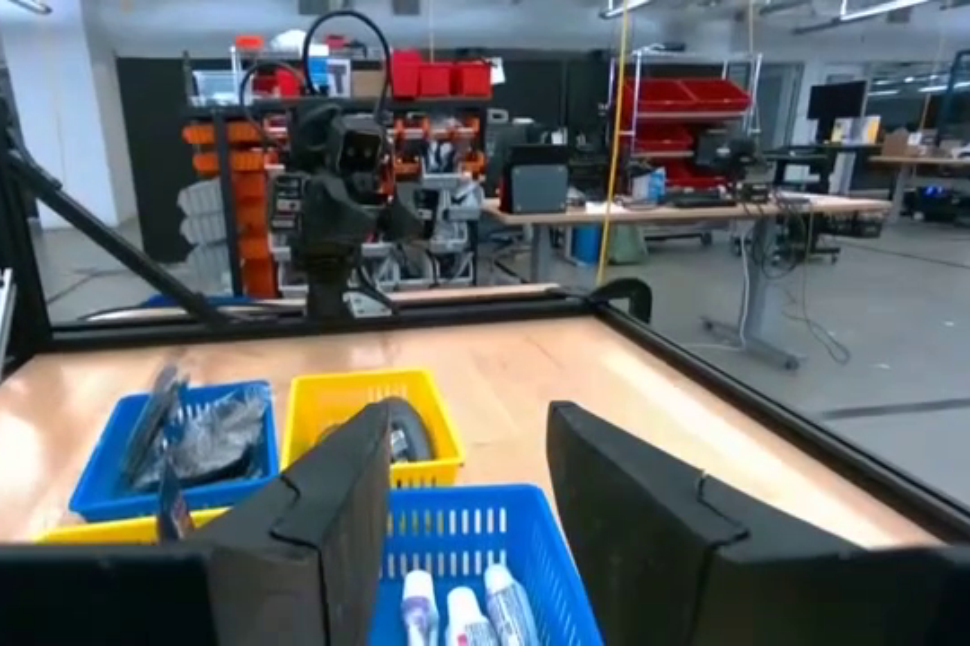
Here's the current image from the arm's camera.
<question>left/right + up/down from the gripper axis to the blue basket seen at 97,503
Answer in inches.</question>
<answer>7.2 in to the left and 5.7 in down</answer>
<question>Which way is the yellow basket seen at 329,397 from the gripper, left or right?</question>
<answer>left</answer>
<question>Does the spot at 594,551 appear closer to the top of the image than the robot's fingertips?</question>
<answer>no</answer>
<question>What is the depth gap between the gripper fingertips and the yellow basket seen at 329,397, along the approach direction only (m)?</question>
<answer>0.334 m</answer>
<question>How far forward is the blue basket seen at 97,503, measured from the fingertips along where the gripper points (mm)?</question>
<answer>167 mm</answer>
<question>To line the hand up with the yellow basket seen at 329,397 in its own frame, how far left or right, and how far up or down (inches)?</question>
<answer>3.1 in to the left and 6.6 in down</answer>
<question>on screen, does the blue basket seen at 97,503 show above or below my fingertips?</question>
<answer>below</answer>
